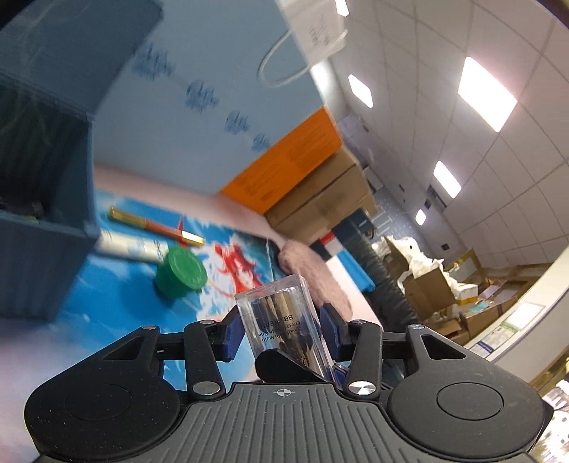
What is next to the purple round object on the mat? The round object is green, not purple.
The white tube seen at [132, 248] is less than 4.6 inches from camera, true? no
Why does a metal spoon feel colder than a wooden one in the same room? Metal conducts heat away from your hand faster than wood does.
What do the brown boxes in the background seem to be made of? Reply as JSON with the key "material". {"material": "cardboard"}
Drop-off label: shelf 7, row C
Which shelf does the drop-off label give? Shelf 7
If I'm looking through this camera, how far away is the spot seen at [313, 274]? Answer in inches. 22.0
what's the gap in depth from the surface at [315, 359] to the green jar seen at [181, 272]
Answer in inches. 4.1
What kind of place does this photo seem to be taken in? It seems to be an indoor workspace with a tiled ceiling and bright ceiling lights.
